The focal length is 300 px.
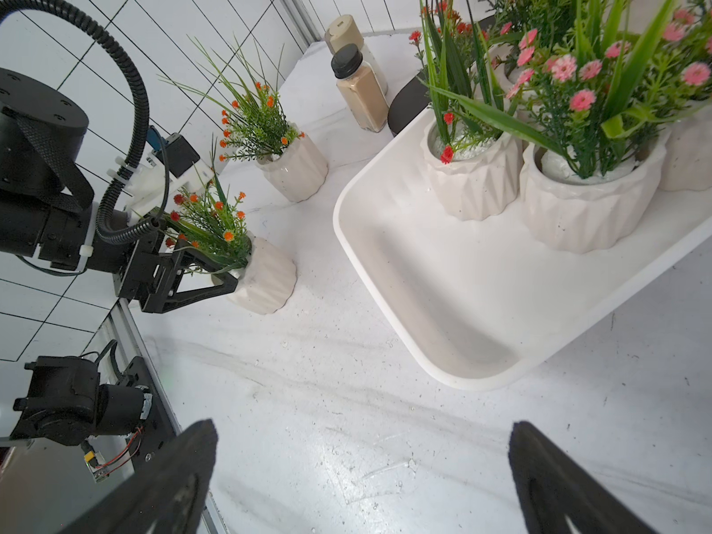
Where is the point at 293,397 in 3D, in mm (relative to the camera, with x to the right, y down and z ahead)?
(-73, 143, 353)

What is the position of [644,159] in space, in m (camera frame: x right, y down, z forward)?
(0.193, -0.067, 0.195)

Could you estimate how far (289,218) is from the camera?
1.625ft

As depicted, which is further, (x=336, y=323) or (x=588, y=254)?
(x=336, y=323)

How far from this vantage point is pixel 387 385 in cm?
30.4

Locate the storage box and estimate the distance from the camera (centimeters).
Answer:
(430, 295), 31.8 centimeters

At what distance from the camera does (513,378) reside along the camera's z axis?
0.192m

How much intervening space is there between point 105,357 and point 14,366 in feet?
0.594

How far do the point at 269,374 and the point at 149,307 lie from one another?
16.1 centimetres

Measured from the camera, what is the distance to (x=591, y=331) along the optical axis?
24.0 cm

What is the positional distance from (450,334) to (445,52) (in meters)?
0.229

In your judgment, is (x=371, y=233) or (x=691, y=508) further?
(x=371, y=233)

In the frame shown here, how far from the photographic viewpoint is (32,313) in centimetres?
59.3

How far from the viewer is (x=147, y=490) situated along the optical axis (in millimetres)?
65

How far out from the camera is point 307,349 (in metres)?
0.371

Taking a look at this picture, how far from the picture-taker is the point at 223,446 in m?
0.374

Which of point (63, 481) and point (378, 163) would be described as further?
point (63, 481)

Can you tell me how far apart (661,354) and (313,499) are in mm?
316
